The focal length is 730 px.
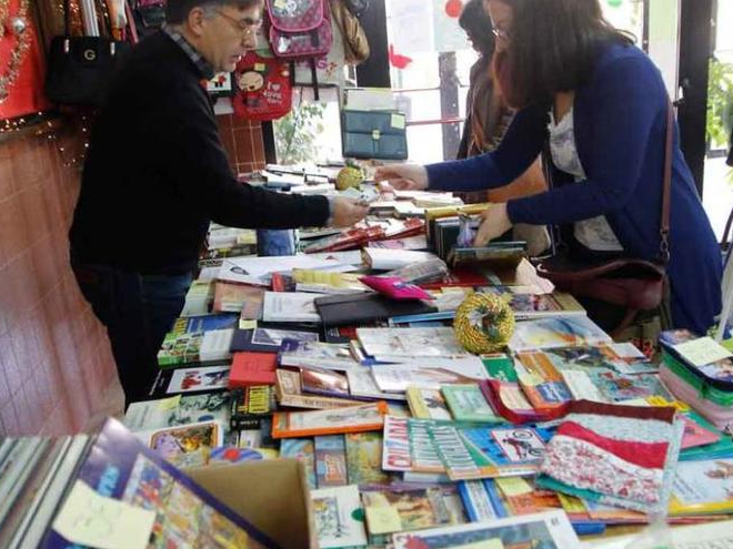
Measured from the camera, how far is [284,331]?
1.66 meters

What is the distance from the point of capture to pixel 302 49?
3.80 meters

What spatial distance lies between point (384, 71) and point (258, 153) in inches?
34.1

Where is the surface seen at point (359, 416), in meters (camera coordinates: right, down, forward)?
(-0.01, 0.24, 1.25)

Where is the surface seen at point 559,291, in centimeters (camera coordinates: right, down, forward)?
(49, 4, 182)

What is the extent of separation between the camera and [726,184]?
5.09 m

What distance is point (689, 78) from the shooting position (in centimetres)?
429

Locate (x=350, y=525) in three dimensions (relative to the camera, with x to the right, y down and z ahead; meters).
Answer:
(-0.02, 0.34, 0.99)

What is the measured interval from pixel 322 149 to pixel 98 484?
3.85m

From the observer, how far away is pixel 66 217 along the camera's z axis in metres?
3.13

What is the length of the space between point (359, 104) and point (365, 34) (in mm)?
754

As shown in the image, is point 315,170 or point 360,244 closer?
point 360,244

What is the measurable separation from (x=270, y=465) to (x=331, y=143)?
3.70m

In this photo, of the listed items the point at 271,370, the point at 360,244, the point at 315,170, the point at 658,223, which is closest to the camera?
the point at 271,370

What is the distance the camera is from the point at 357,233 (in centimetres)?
247

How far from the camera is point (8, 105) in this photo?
8.36ft

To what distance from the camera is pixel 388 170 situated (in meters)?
2.25

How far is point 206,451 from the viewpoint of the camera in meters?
1.16

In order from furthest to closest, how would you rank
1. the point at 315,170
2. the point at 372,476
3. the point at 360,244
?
the point at 315,170 > the point at 360,244 > the point at 372,476

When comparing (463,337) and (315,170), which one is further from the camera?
(315,170)

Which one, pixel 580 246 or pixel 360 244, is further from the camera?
pixel 360 244

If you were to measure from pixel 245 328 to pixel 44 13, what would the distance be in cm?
197

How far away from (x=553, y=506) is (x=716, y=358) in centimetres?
44
